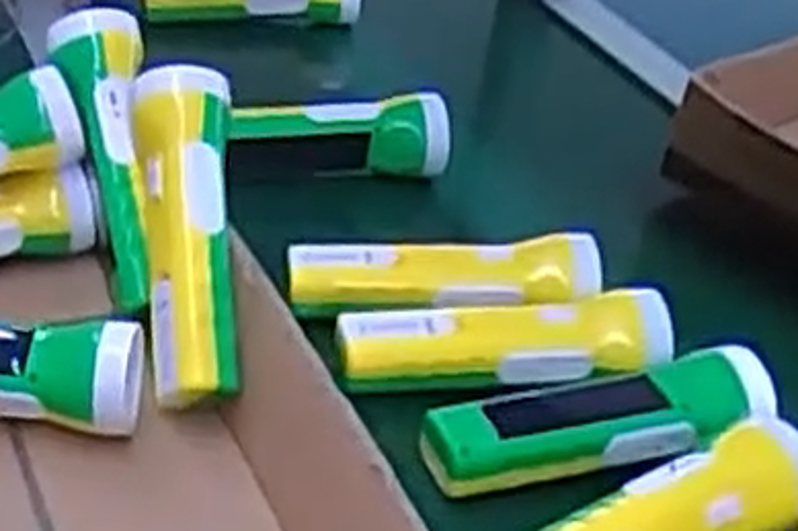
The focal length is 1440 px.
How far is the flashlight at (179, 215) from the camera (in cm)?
70.6
